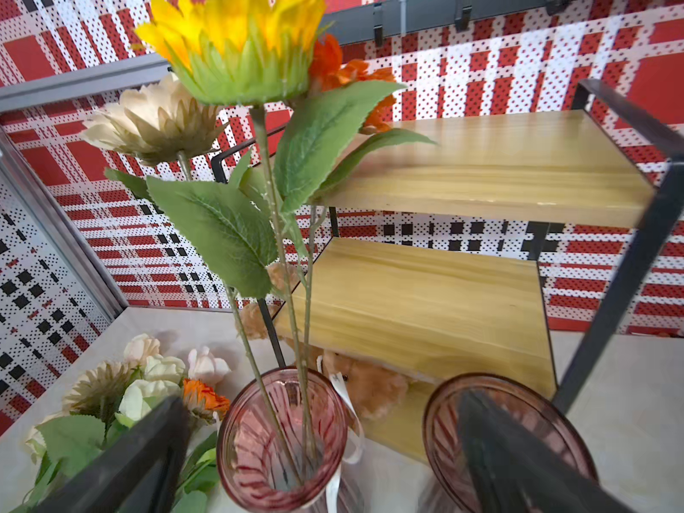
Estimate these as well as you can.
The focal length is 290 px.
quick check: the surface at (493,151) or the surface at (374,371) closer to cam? the surface at (493,151)
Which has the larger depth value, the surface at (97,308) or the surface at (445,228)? the surface at (97,308)
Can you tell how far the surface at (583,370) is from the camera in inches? 8.3 inches
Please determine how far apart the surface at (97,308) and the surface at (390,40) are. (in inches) 33.1 inches
